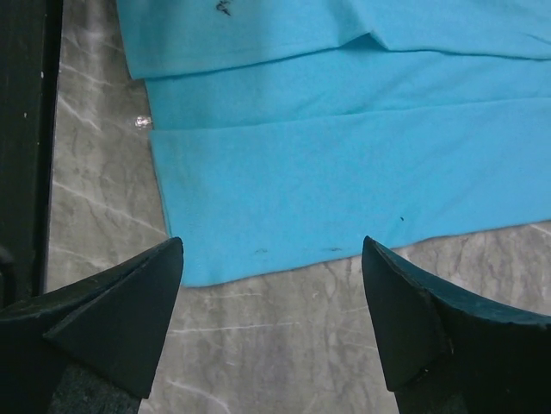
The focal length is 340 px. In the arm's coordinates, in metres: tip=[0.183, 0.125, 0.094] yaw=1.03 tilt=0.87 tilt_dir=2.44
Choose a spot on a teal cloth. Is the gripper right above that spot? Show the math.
Teal cloth: pixel (397, 128)
Where the gripper would land: (252, 230)
Gap right in the picture ≈ 0.108 m
Gap up in the picture ≈ 0.073 m
Picture right, in the arm's axes = (cos(yaw), sin(yaw)) = (cos(1.03), sin(1.03)) = (0.515, 0.857)
Picture up, in the arm's axes = (-sin(yaw), cos(yaw)) = (-0.857, 0.515)
Move = gap right * picture right + gap up * picture up = 0.108 * (0.515, 0.857) + 0.073 * (-0.857, 0.515) = (-0.007, 0.130) m
Target = tip + move = (0.183, 0.125) + (-0.007, 0.130) = (0.176, 0.255) m
Length of the move = sqrt((-0.007)^2 + 0.130^2) = 0.130 m
Lined up (within 0.02 m)? 0.130 >= 0.02, so no
